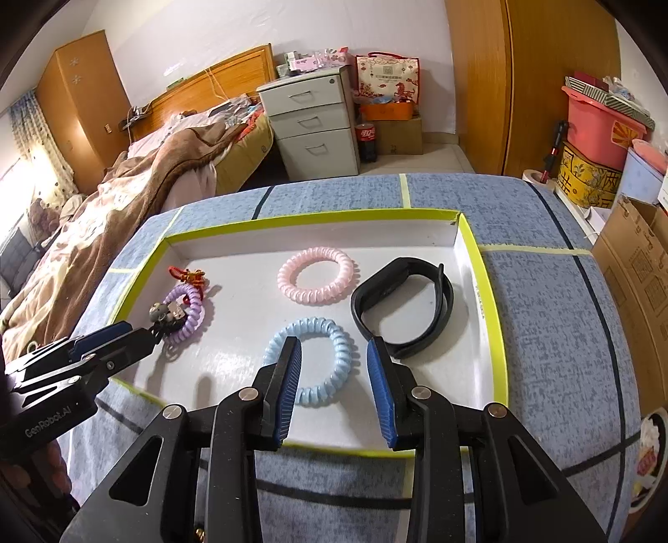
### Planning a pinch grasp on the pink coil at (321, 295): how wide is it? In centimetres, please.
5.5 centimetres or so.

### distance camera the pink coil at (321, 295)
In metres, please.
It's roughly 0.169 metres from the lens.

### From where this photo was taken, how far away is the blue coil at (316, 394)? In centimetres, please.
Estimated at 12.7 centimetres.

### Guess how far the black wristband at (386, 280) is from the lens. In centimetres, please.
15.3 centimetres or so.

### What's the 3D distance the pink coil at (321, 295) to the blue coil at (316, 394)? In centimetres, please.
About 6.6 centimetres.

